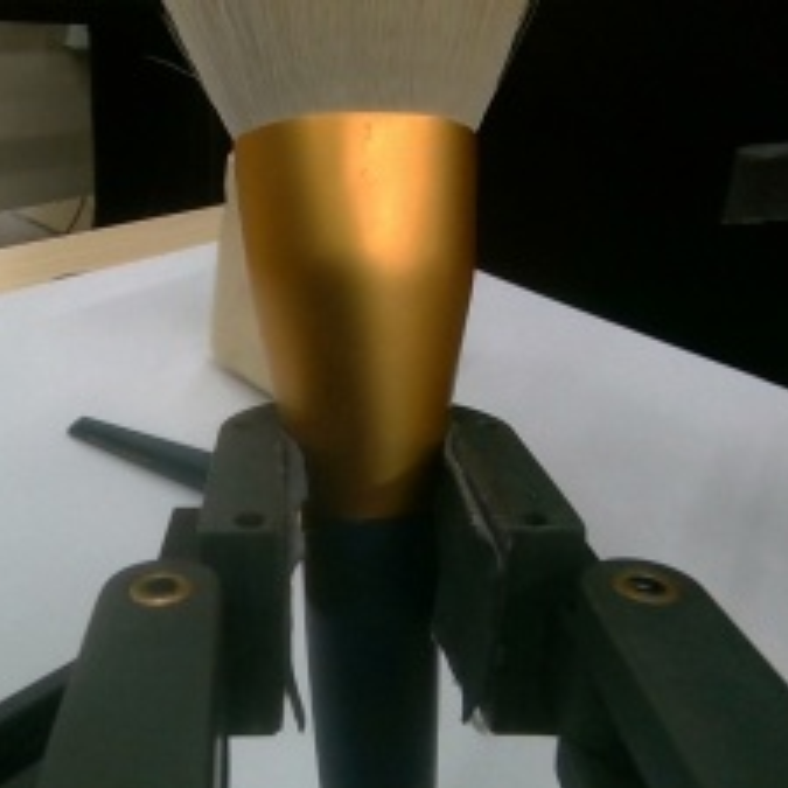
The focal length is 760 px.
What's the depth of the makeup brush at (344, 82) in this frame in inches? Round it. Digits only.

3

